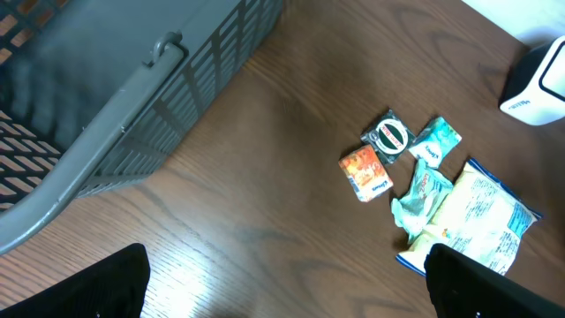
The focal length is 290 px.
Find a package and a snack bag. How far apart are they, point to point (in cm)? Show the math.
Package: at (362, 166), depth ≈ 43.1 cm
Snack bag: at (415, 208), depth ≈ 44.0 cm
Difference across the image ≈ 10.7 cm
Depth difference = 44.0 − 43.1 = 0.9 cm
Total distance = √(difference across the image² + depth difference²) = √(10.7² + 0.9²) = 10.7 cm
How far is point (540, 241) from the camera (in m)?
0.49
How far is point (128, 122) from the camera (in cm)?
15.0
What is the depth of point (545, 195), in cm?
50.8
